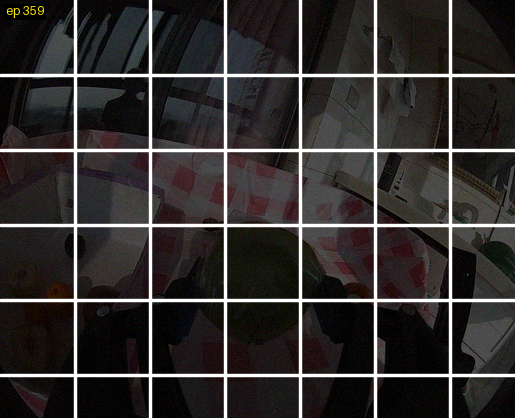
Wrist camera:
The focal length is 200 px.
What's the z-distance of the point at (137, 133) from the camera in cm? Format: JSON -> {"answer_cm": 45.1}
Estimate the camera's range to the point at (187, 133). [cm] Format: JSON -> {"answer_cm": 64.4}
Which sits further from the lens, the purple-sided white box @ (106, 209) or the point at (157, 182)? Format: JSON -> {"answer": "point at (157, 182)"}
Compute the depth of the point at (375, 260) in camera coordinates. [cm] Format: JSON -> {"answer_cm": 48.4}
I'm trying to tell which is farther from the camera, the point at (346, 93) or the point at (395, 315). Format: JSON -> {"answer": "point at (346, 93)"}
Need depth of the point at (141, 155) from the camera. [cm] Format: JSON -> {"answer_cm": 41.3}
